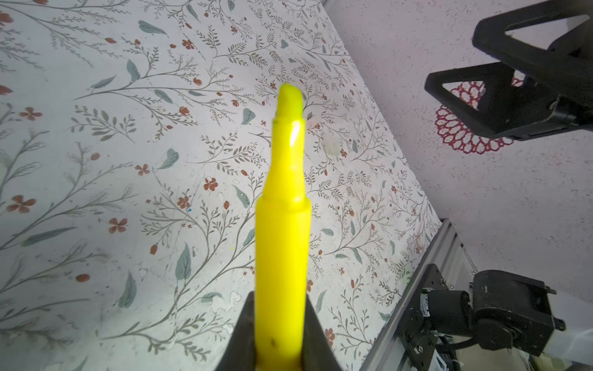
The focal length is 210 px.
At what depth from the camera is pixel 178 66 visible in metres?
0.277

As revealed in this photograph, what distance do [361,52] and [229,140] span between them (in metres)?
0.586

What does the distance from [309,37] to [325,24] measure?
13.9 cm

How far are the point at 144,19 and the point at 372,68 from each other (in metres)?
0.597

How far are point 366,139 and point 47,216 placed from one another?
52.2 cm

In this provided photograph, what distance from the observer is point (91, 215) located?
0.178 m

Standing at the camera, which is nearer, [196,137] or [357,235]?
[196,137]

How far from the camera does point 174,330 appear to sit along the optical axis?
0.181 metres

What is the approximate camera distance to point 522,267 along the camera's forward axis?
500 millimetres

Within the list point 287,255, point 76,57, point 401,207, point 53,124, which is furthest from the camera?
point 401,207

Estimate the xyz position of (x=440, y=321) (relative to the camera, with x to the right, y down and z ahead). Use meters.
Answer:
(0.266, 0.211, 0.340)

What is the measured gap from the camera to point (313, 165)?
1.165ft

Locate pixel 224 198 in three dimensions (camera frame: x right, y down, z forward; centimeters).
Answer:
(-6.5, 1.7, 24.8)

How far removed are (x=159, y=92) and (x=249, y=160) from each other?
0.131 metres

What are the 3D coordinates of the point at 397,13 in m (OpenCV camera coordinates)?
(0.317, -0.425, 0.555)

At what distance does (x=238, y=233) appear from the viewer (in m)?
0.241

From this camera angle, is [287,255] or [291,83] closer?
[287,255]

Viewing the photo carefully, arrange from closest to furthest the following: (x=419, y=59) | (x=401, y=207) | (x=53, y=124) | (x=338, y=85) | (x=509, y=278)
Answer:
(x=53, y=124) < (x=509, y=278) < (x=401, y=207) < (x=338, y=85) < (x=419, y=59)

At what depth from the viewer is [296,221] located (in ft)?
0.172

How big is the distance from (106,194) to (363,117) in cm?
52.1

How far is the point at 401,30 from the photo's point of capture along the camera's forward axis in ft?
1.826

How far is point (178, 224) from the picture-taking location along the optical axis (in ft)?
0.693

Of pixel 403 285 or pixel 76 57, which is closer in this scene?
pixel 76 57
